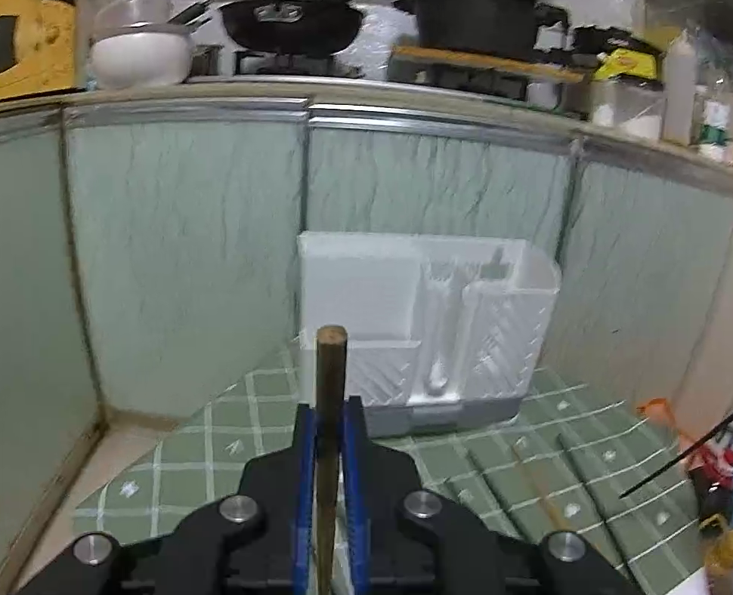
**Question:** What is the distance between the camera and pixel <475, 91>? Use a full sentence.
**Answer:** From where the picture was taken, pixel <475, 91> is about 0.978 meters away.

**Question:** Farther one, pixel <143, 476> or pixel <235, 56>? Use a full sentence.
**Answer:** When pixel <143, 476> and pixel <235, 56> are compared by camera distance, the farther is pixel <235, 56>.

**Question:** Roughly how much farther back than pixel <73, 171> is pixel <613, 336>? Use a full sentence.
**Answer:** In this image, pixel <613, 336> is behind pixel <73, 171> by roughly 0.140 meters.

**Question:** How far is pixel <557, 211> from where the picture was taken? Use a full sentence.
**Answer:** The z-distance from the camera to pixel <557, 211> is 0.752 meters.

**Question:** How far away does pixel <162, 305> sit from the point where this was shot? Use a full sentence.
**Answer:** Pixel <162, 305> has a depth from the camera of 0.820 meters.

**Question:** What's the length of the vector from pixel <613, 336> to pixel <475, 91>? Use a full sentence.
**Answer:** The segment joining pixel <613, 336> and pixel <475, 91> has a length of 0.615 meters.

